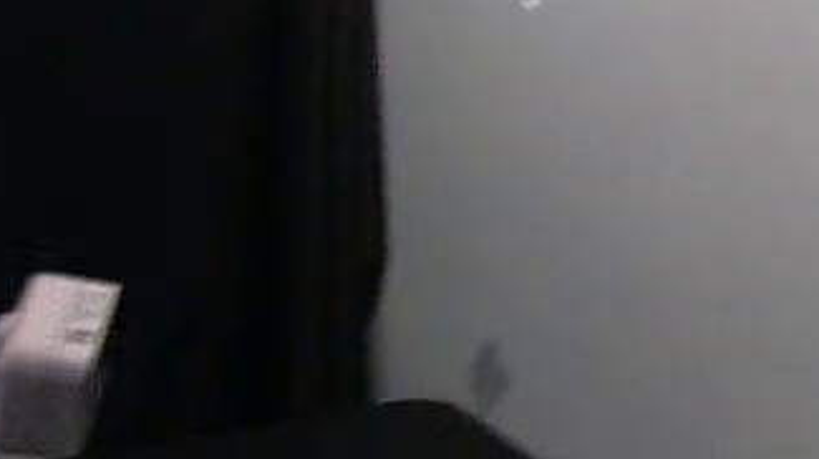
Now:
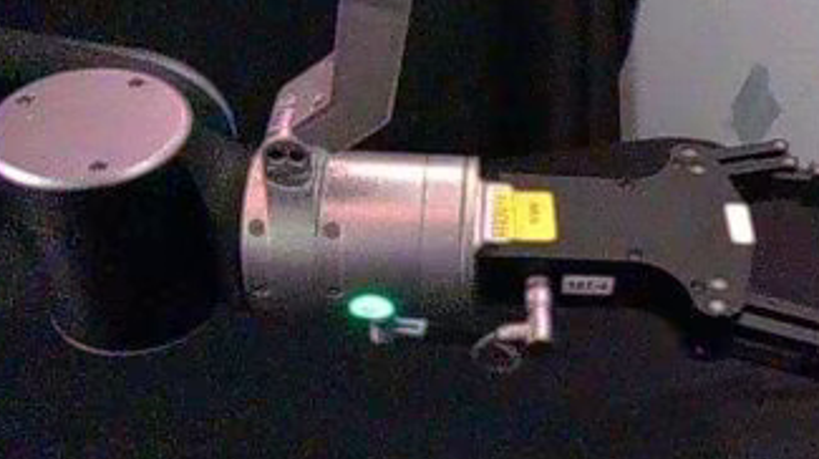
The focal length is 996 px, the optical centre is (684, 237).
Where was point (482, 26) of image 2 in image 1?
[226, 288]
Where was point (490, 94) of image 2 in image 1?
[232, 353]
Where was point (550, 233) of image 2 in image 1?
out of view
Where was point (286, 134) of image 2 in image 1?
out of view
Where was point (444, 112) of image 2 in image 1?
[182, 373]
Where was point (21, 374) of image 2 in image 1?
out of view
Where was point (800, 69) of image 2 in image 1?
[527, 345]
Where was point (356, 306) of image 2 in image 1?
out of view
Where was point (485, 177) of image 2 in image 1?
out of view
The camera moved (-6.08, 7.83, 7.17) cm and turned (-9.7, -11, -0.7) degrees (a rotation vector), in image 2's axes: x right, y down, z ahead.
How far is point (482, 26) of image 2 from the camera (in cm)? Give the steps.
In image 1: (226, 288)
Lens distortion: small
Corrected for the turn = (226, 288) rotated by (9.7, 11, 0.7) degrees = (440, 116)
Parallax in y = 116 - 26 = 90 px
Pixels from centre = 116 - 237 = -121 px
Depth = (focal length × move down - pixels from centre × move ahead) / parallax = (996 × 7.83 - (-121) × 7.17) / 90 = (7798.68 - (-867.57)) / 90 = 8666.25 / 90 = 96.3 cm
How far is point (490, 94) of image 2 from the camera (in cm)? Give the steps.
In image 1: (232, 353)
Lens distortion: small
Corrected for the turn = (232, 353) rotated by (9.7, 11, 0.7) degrees = (448, 177)
Parallax in y = 177 - 94 = 83 px
Pixels from centre = 177 - 237 = -60 px
Depth = (focal length × move down - pixels from centre × move ahead) / parallax = (996 × 7.83 - (-60) × 7.17) / 83 = (7798.68 - (-430.2)) / 83 = 8228.88 / 83 = 99.1 cm
